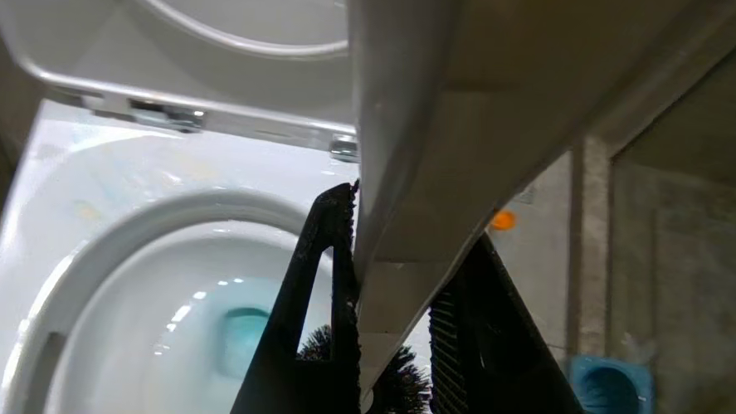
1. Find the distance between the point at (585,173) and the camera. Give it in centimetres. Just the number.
94.2
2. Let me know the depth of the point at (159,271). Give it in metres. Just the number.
0.511
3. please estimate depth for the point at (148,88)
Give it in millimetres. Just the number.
426
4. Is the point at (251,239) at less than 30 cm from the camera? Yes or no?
No
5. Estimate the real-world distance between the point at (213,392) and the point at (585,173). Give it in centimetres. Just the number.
70.9
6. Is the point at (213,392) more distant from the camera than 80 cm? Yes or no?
No
